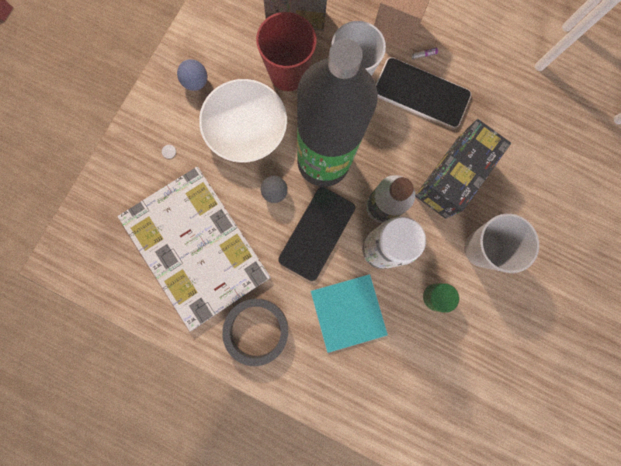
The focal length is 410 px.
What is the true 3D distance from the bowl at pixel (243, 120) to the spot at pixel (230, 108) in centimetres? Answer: 3
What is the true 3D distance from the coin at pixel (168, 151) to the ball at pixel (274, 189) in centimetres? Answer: 19
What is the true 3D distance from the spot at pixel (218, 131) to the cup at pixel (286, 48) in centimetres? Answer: 18
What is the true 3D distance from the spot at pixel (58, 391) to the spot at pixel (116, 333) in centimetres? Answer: 24
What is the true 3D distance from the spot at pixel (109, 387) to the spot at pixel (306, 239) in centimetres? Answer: 98
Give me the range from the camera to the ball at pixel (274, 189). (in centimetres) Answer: 62
